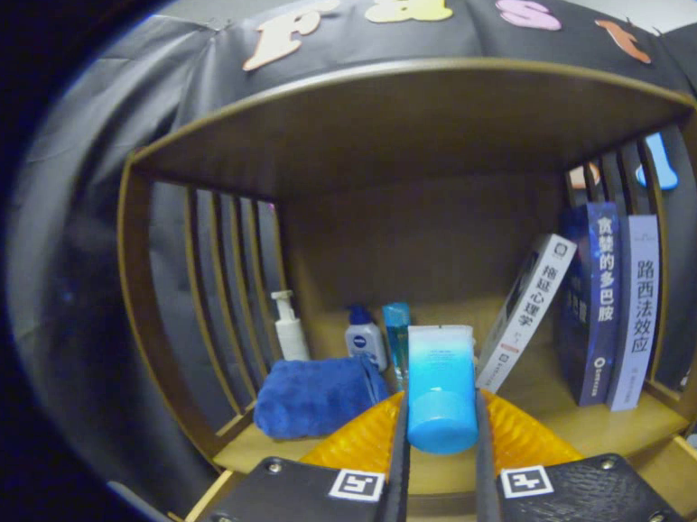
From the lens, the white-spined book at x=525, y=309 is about 29.6 cm away.
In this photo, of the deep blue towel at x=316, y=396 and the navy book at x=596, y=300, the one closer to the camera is the navy book.
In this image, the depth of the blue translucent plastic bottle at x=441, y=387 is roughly 11.9 cm.
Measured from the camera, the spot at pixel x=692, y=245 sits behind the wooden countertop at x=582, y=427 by 16.5 cm.
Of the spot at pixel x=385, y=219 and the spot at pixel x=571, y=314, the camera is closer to the spot at pixel x=571, y=314.
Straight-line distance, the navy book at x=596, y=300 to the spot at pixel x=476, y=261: 26.2 cm.
